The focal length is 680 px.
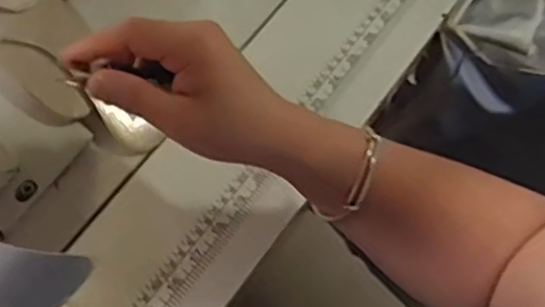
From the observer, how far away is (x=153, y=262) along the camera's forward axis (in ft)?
1.534

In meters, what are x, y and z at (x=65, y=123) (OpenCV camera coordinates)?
(-0.155, -0.023, 0.489)

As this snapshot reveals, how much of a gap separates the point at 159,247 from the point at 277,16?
9.03 inches

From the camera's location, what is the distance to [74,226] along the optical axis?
47.4cm

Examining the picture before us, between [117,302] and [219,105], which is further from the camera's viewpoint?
[117,302]

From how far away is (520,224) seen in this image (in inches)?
16.97

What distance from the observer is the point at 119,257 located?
0.469 meters

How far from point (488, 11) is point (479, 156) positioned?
37.95 inches

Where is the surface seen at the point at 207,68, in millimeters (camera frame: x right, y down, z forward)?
(-35, -45, 361)

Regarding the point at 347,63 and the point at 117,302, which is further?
the point at 347,63

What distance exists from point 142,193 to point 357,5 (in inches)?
9.63

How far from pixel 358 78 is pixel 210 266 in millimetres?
289

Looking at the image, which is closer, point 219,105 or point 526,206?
point 219,105

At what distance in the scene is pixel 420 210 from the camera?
0.423 m

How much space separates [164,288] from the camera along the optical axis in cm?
46.0

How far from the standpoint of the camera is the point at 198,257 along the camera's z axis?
47.2 centimetres

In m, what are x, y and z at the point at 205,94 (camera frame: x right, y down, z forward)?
(-0.036, -0.032, 0.362)

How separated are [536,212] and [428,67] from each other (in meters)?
0.204

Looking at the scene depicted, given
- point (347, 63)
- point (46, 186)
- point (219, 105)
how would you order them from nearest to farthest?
1. point (219, 105)
2. point (46, 186)
3. point (347, 63)

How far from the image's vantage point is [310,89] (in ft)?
1.761

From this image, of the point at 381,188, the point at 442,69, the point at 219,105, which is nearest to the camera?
the point at 219,105

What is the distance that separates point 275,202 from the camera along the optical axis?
19.09 inches

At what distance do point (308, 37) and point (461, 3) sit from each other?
0.124 metres
